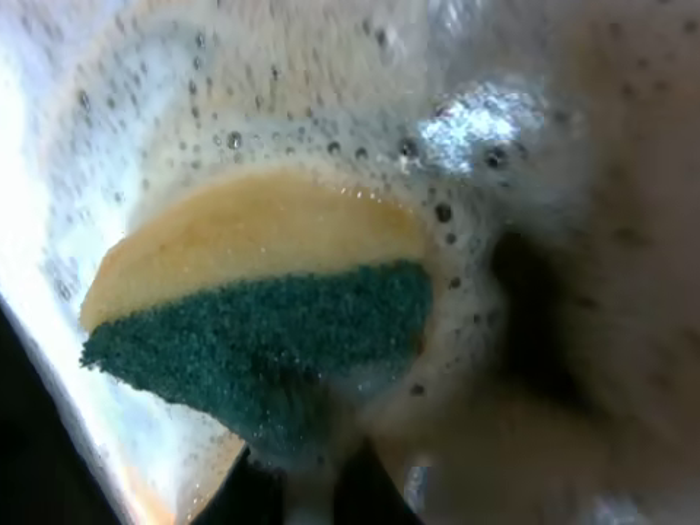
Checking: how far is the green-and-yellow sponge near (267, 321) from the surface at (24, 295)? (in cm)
roughly 7.0 centimetres

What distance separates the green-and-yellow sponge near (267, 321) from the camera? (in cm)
roughly 7.1 centimetres

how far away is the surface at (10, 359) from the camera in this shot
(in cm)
roughly 10.5 centimetres

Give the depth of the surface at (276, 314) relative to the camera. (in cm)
roughly 7.1 centimetres

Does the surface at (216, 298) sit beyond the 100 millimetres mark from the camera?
no

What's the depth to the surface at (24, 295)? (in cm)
roughly 10.2 centimetres

